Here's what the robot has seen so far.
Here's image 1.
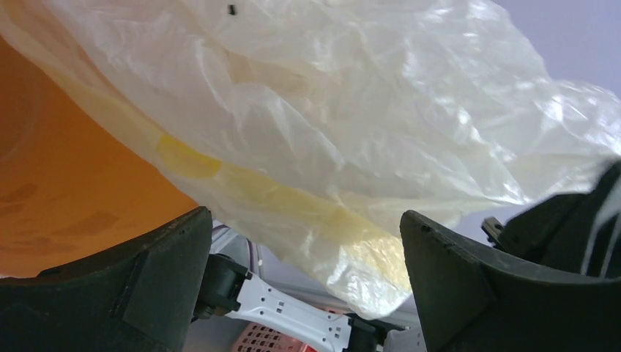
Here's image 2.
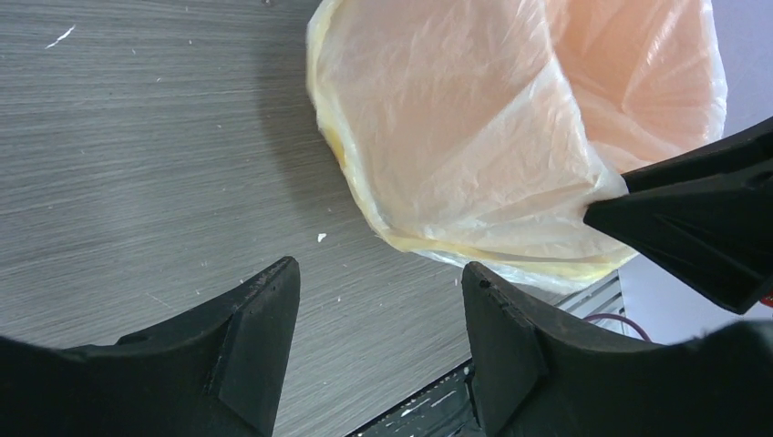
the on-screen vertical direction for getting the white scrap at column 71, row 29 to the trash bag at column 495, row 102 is down
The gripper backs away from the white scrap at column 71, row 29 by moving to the right.
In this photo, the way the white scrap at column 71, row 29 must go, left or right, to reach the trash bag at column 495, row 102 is right.
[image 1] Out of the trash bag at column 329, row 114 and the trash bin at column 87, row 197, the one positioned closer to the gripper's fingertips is the trash bag.
